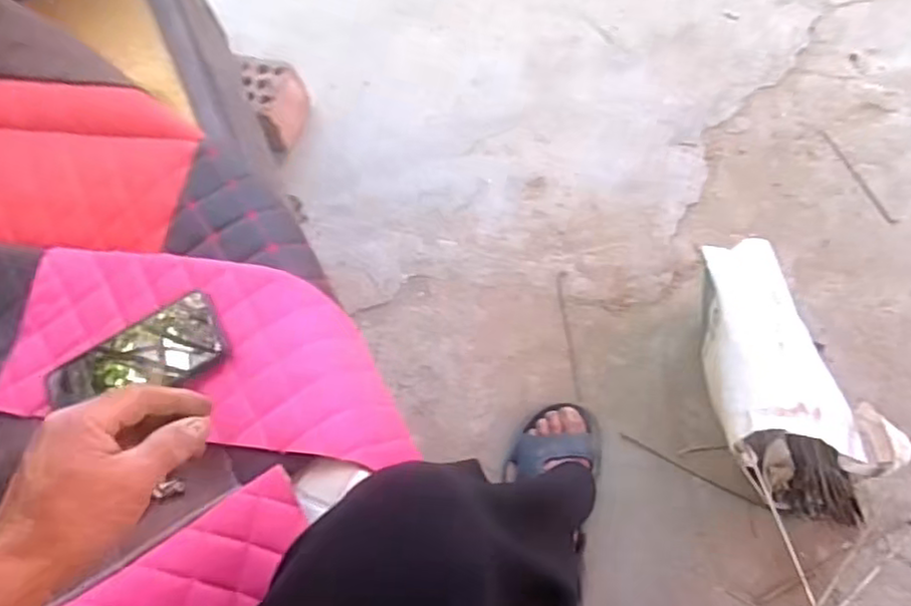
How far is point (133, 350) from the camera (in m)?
0.577
